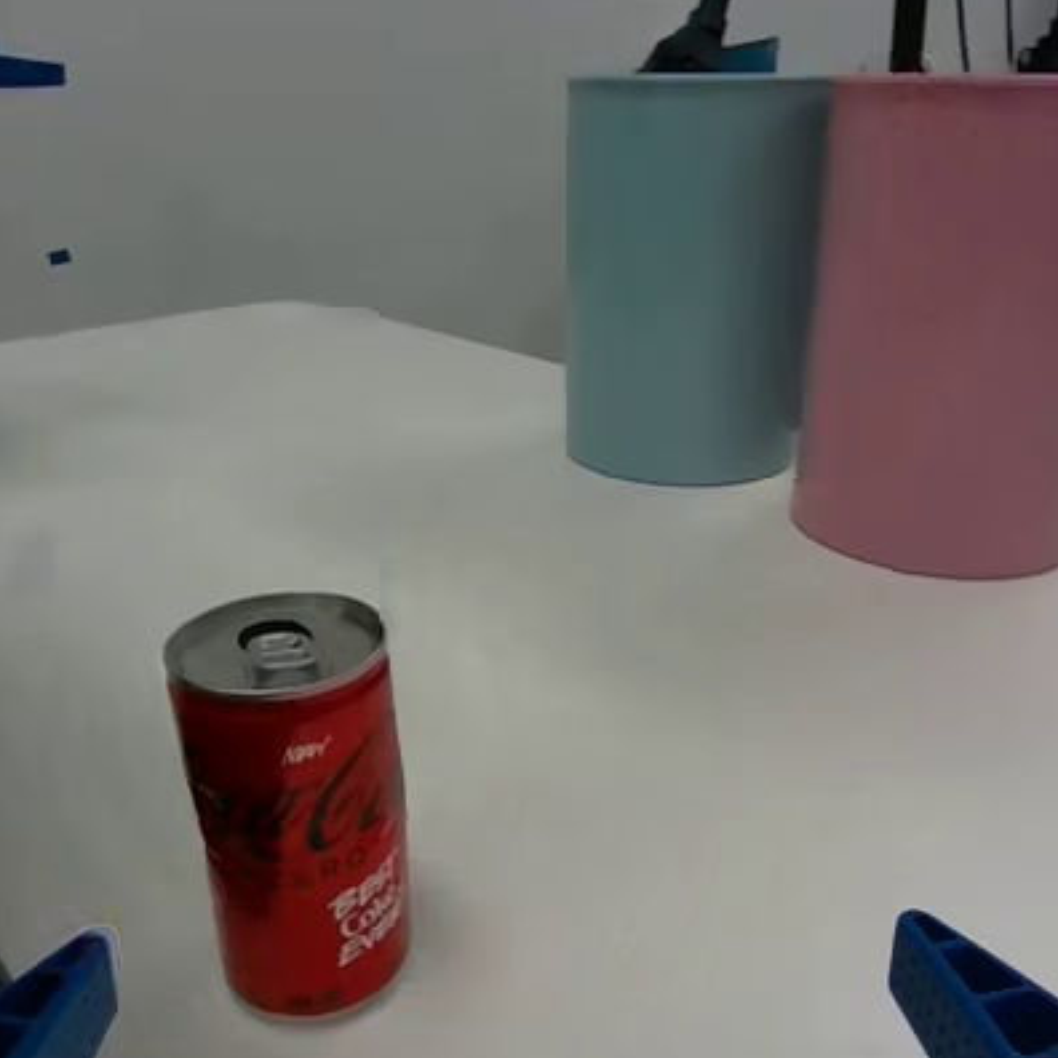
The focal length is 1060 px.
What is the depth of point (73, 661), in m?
0.447
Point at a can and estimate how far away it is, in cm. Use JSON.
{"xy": [292, 813], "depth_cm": 24.1}
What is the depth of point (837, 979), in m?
0.290
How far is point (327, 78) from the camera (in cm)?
163.5
